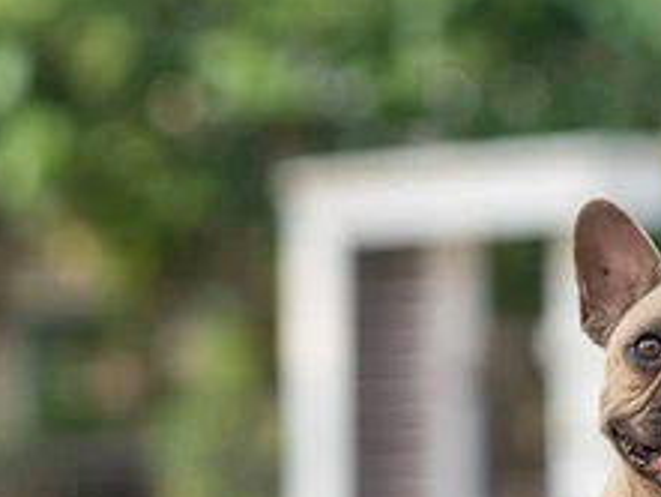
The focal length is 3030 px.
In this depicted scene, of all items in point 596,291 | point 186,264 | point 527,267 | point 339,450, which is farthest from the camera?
point 186,264

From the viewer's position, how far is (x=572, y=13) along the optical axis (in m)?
20.5

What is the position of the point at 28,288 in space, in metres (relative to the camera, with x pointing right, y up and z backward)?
(-2.50, -0.33, -25.13)

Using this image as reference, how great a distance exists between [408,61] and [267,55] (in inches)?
37.6

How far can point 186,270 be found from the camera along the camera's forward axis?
23.0m

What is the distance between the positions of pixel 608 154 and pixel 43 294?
11.0 meters

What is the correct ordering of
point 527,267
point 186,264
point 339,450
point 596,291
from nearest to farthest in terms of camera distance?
point 596,291 → point 339,450 → point 527,267 → point 186,264

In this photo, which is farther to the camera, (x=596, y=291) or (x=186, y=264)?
(x=186, y=264)

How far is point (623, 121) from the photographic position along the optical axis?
816 inches

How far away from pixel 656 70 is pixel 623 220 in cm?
1764

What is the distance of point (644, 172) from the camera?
1484 centimetres

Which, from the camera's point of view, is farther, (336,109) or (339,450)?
(336,109)

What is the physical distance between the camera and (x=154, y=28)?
67.3 feet

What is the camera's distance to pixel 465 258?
52.4 ft

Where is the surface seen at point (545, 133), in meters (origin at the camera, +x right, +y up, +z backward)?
(1.47, 0.79, -20.69)

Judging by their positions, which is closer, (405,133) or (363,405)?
(363,405)

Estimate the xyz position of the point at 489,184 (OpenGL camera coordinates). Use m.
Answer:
(0.81, 0.33, -15.53)

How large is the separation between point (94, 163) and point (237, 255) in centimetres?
187

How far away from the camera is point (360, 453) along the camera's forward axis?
15836mm

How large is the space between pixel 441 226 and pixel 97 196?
602 cm

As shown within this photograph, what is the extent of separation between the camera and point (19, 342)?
2448 cm

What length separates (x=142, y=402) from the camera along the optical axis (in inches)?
945

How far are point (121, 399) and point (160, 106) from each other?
368cm
